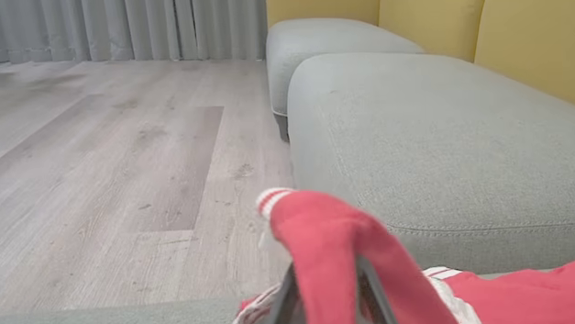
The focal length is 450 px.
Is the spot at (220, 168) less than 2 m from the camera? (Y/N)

Y.

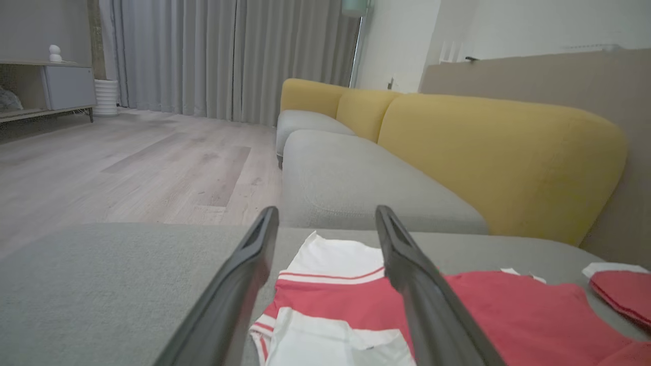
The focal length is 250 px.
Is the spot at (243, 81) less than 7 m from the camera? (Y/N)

Y.

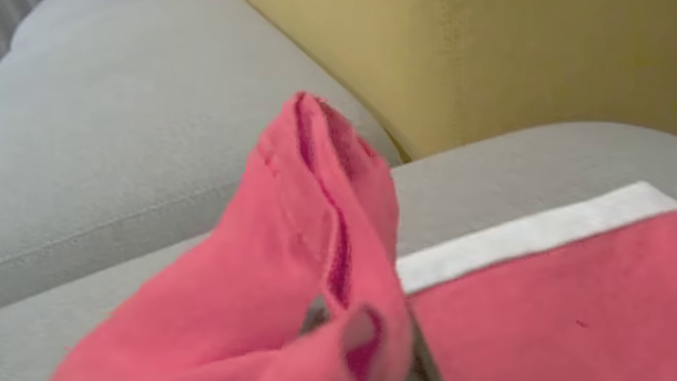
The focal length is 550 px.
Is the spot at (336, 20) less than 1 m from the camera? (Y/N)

Y.

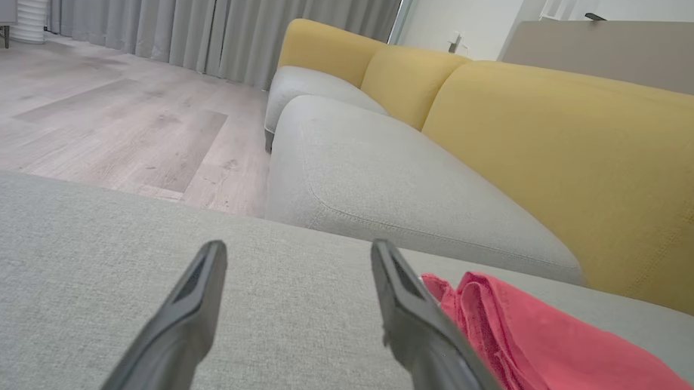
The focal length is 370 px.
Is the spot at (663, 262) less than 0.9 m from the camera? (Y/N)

Y.

